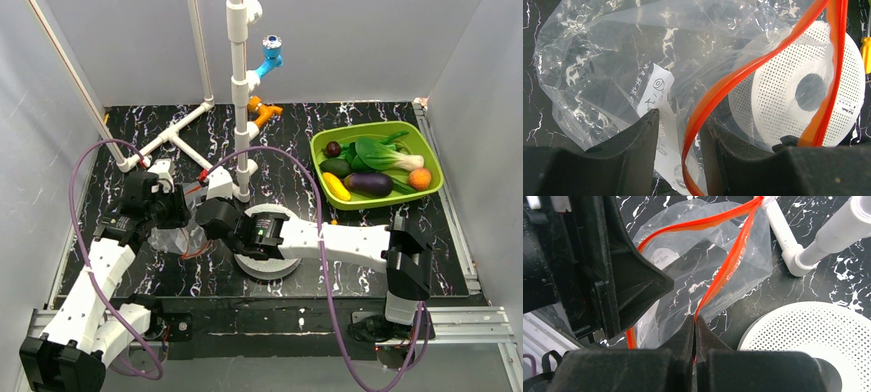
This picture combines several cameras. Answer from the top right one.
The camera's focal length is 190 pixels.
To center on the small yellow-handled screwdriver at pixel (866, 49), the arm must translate right.
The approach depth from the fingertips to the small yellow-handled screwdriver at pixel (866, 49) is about 20.8 cm.
